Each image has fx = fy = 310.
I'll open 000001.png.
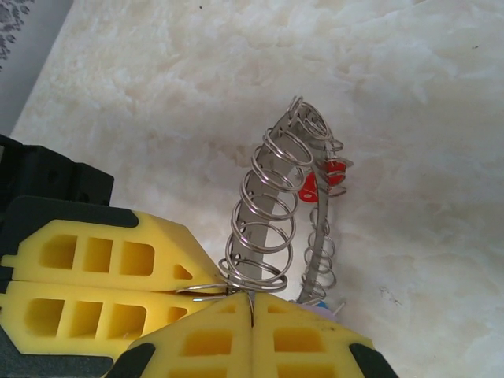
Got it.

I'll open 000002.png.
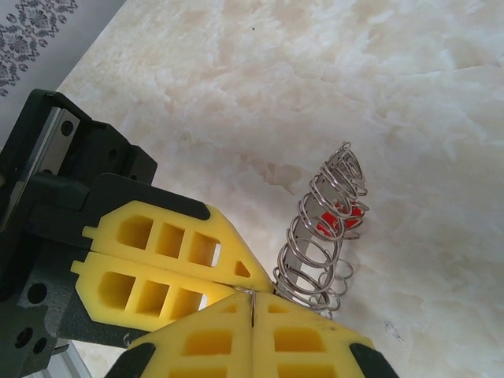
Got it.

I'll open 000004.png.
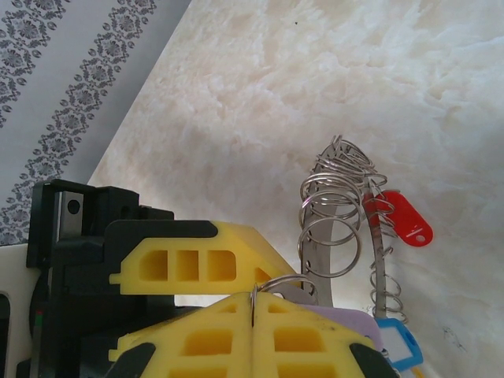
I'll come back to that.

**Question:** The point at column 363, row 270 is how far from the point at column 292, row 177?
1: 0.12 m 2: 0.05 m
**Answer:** 1

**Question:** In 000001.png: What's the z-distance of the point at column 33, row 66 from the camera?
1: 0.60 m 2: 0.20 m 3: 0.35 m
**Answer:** 1

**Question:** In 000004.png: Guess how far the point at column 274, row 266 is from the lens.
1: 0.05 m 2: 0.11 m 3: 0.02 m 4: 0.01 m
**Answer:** 2

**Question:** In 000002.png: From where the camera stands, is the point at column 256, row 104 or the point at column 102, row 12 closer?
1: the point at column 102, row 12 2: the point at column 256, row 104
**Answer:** 2

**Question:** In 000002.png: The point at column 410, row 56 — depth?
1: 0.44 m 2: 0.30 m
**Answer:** 2

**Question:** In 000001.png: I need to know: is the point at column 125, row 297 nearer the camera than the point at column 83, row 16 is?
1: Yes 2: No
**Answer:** 1

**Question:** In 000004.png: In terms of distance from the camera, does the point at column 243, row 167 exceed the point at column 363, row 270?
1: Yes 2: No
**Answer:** 1

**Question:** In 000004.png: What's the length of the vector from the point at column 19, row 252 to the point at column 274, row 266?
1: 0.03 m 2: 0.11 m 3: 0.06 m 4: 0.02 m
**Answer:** 2

